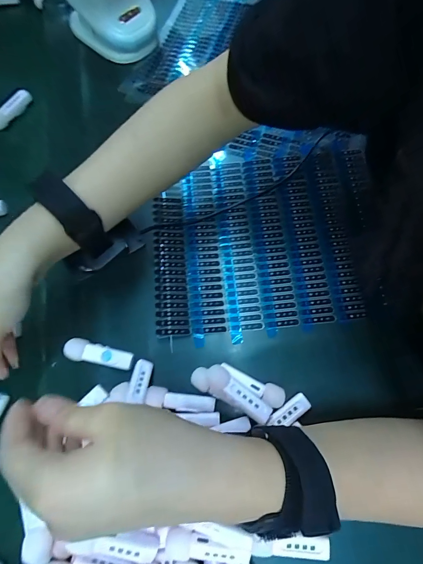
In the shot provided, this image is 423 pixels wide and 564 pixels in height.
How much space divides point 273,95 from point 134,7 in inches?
13.07

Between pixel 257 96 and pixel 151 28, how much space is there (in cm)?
31.1

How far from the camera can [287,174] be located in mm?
363

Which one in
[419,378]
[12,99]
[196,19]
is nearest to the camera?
[419,378]

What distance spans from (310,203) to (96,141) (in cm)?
33.8

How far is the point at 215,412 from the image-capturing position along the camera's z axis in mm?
269

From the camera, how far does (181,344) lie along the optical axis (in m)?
0.297

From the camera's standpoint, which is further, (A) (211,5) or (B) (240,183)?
(A) (211,5)

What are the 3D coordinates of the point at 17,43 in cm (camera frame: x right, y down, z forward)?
(-33.2, -40.9, 56.5)

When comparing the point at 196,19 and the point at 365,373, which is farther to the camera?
the point at 196,19

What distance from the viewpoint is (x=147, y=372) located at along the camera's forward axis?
0.283 meters

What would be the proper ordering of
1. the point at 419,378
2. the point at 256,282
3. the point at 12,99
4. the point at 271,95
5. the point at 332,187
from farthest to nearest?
the point at 12,99 > the point at 332,187 > the point at 256,282 > the point at 419,378 > the point at 271,95

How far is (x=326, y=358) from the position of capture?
289mm

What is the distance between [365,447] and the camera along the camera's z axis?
0.614ft

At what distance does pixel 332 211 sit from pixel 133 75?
331 millimetres

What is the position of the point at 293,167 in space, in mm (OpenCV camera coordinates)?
(99, -135, 366)

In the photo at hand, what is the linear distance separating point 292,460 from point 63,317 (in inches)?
9.75

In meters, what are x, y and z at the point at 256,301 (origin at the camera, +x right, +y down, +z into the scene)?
(0.047, 0.021, 0.314)

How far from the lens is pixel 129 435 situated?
0.474 ft

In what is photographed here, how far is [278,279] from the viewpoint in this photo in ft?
1.052

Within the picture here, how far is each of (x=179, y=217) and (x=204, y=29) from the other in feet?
1.037

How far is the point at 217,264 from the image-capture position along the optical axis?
33.1 cm

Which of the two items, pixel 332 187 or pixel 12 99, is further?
pixel 12 99
